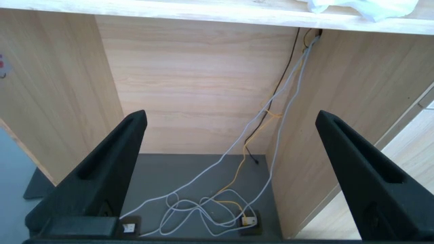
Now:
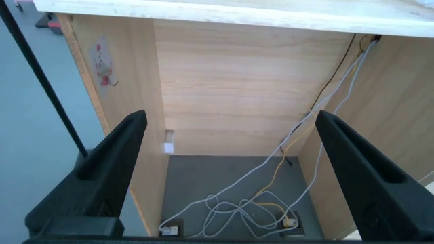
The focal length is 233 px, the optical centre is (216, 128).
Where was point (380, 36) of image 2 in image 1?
[321, 31]
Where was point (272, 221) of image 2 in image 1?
[231, 219]
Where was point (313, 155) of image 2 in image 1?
[275, 153]
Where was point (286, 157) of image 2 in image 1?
[252, 155]
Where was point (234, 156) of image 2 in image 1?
[200, 155]
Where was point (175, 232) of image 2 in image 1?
[132, 230]
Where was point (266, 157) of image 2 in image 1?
[232, 156]
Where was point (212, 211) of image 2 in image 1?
[171, 209]
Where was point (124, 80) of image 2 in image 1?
[33, 73]
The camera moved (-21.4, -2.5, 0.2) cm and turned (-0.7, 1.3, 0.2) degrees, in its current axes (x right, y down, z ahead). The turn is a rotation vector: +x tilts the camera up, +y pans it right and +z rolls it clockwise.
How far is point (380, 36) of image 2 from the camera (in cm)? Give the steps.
Same point in image 1: (321, 31)
Lens distortion: small
Without the rotation = (321, 31) rotated by (0.7, -1.3, -0.2) degrees = (315, 28)
Parallax in x = 315 − 380 = -65 px
Pixels from centre = 315 − 216 = 99 px
Depth = (focal length × move right − pixels from centre × move ahead) / parallax = (233 × (-21.4) − 99 × 0.2) / (-65) = (-4986.2 − 19.8) / (-65) = -5006 / (-65) = 77.0 cm
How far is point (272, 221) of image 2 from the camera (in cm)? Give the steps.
Same point in image 1: (231, 219)
Lens distortion: small
Without the rotation = (231, 219) rotated by (0.7, -1.3, -0.2) degrees = (226, 216)
Parallax in x = 226 − 272 = -46 px
Pixels from centre = 226 − 216 = 10 px
Depth = (focal length × move right − pixels from centre × move ahead) / parallax = (233 × (-21.4) − 10 × 0.2) / (-46) = (-4986.2 − 2) / (-46) = -4988.2 / (-46) = 108.4 cm
